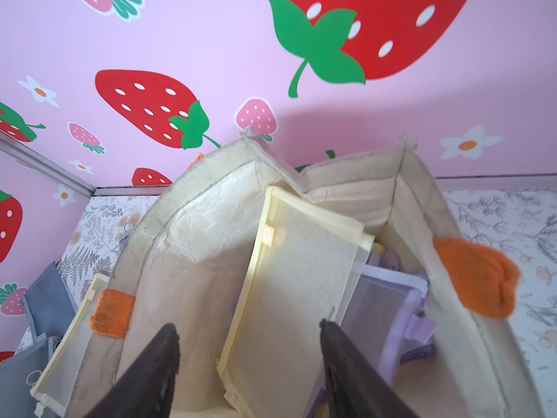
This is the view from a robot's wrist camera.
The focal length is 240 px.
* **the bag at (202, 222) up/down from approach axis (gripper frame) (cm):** 6.4 down
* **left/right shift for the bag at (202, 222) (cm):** 5.8 to the left
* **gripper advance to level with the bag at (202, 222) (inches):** 7.5
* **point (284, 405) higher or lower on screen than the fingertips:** lower
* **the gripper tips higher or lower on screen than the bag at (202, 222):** lower
